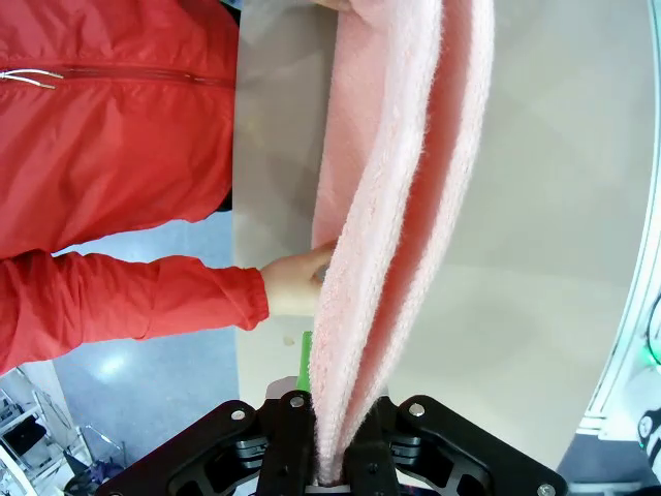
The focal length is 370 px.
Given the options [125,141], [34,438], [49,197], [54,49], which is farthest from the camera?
[34,438]

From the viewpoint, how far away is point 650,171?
0.352 meters

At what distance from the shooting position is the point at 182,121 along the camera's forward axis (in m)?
0.440

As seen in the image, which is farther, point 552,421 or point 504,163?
point 552,421

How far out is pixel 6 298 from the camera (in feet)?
0.944

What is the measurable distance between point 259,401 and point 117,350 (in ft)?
6.734

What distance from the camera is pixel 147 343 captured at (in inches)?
80.89

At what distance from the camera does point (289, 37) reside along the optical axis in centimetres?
47.2

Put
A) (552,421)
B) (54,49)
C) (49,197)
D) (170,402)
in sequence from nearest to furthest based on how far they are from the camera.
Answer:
1. (54,49)
2. (49,197)
3. (552,421)
4. (170,402)

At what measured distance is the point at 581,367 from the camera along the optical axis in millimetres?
446

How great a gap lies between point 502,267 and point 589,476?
2048 mm

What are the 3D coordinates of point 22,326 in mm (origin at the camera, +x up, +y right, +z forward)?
(-78, -332, 301)

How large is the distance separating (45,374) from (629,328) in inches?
162.40

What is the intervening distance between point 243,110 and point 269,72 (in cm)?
6.9

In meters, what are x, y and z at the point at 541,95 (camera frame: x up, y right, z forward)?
(0.196, 0.263, 0.386)

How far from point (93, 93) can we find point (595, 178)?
593 millimetres

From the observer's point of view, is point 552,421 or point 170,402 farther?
point 170,402

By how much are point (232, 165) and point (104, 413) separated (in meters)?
3.002

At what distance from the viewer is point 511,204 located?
435 millimetres

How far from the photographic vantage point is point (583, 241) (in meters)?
0.411

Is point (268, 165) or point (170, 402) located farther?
point (170, 402)

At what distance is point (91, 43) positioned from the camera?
287mm

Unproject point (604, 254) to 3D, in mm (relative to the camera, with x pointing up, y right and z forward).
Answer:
(-1, 363, 403)
